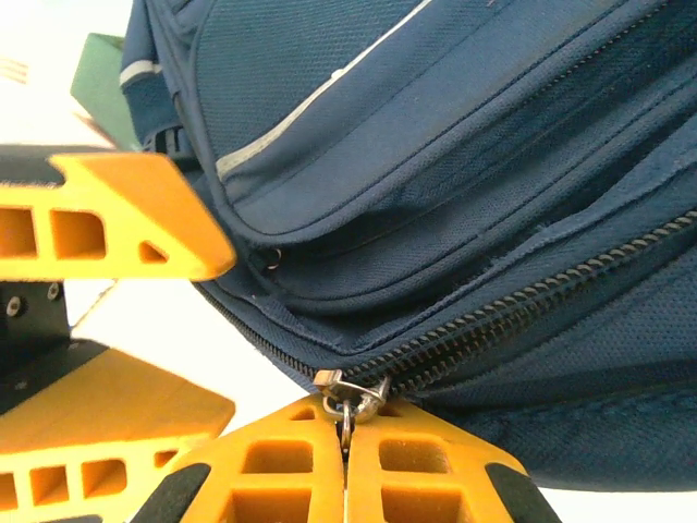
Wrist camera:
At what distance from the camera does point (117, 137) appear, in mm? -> The estimated depth of point (117, 137) from the camera is 379 mm.
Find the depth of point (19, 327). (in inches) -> Seen from the camera, point (19, 327) lies at a depth of 5.2 in.
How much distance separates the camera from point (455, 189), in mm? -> In camera coordinates, point (455, 189) has a depth of 116 mm.
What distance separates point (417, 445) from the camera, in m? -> The distance between the lens and point (417, 445) is 0.072 m.
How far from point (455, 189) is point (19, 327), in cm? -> The distance of point (19, 327) from point (455, 189) is about 13.8 cm.
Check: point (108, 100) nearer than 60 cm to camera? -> yes
